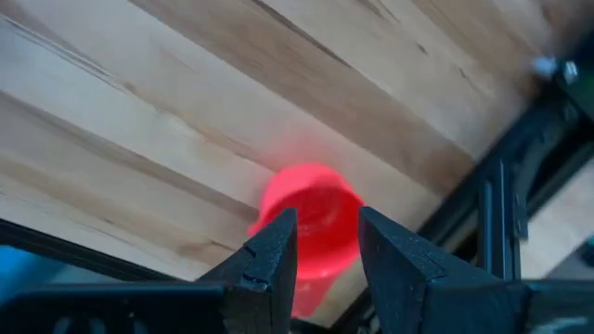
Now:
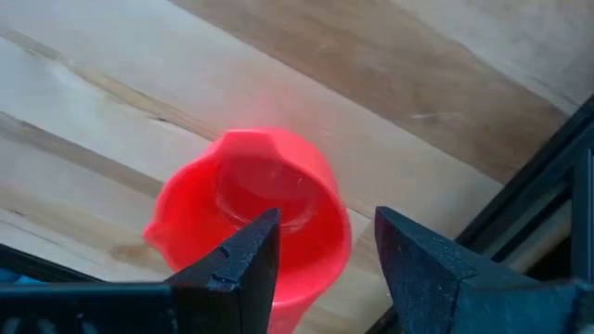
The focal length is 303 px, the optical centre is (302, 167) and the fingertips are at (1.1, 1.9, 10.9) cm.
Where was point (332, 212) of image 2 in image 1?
[351, 211]
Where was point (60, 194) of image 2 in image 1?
[149, 206]
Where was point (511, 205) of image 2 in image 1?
[446, 211]
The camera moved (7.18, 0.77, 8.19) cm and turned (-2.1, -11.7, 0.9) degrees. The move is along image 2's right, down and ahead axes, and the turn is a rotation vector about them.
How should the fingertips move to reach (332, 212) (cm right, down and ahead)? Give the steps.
Same point in image 1: (351, 211)
Lens distortion: small
With the camera's turn undone = (351, 211) rotated by (2.1, 11.7, -0.9) degrees = (418, 201)
Shift in x = 418 - 332 = 86 px
Pixels from centre = 418 - 302 = 116 px
Depth = (focal length * move right - pixels from centre * move ahead) / shift = (303 * 7.18 - 116 * 8.19) / 86 = (2175.54 - 950.04) / 86 = 1225.5 / 86 = 14.2 cm
Right of the camera = (x - centre x) * depth / focal length = (332 - 302) * 14.2 / 303 = 1.4 cm
Down from the camera = (y - centre y) * depth / focal length = (212 - 167) * 14.2 / 303 = 2.1 cm
Offset = (right, down, depth) - fingertips = (1.4, 2.1, 14.2) - (1.1, 1.9, 10.9) = (0.3, 0.2, 3.3) cm
Is that point where the fingertips would close? no
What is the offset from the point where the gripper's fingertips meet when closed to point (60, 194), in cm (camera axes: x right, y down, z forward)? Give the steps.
Same point in image 1: (149, 206)
Lens distortion: small
With the camera's turn undone = (149, 206) rotated by (2.1, 11.7, -0.9) degrees = (221, 194)
Shift in x = 221 - 60 = 161 px
Pixels from centre = 221 - 302 = -81 px
Depth = (focal length * move right - pixels from centre * move ahead) / shift = (303 * 7.18 - (-81) * 8.19) / 161 = (2175.54 - (-663.39)) / 161 = 2838.93 / 161 = 17.6 cm
Right of the camera ≈ -14.3 cm
Down from the camera ≈ 1.6 cm
Offset = (right, down, depth) - fingertips = (-14.3, 1.6, 17.6) - (1.1, 1.9, 10.9) = (-15.4, -0.3, 6.7) cm
Is that point where the fingertips would close? no
